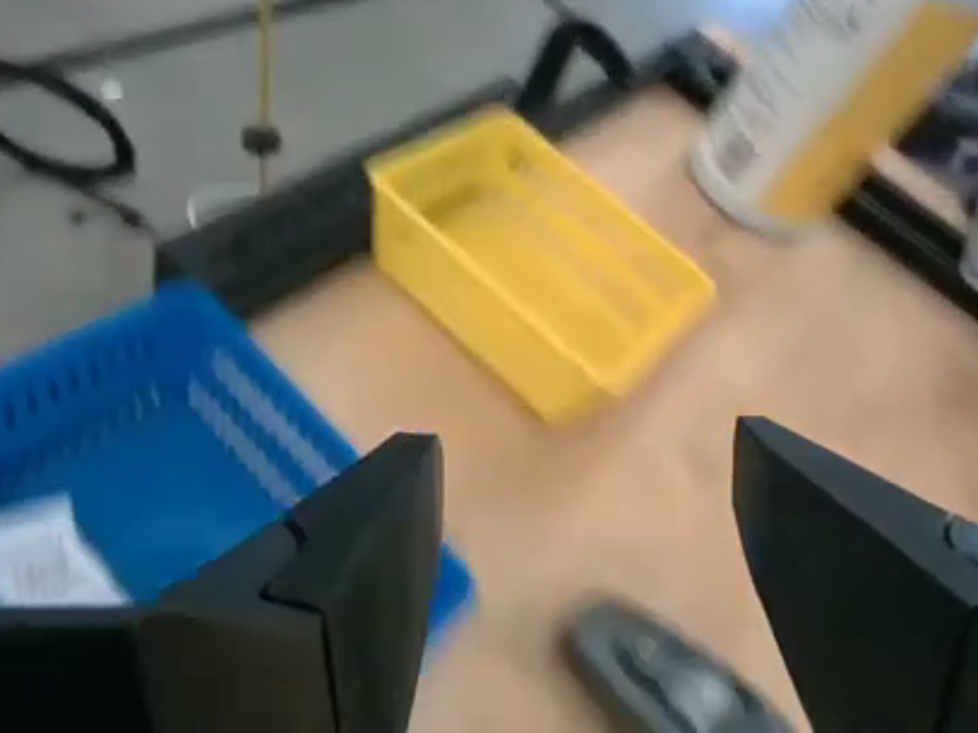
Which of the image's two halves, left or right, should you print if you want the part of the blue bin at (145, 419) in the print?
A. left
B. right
A. left
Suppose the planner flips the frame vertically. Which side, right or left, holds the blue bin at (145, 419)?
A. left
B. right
A. left
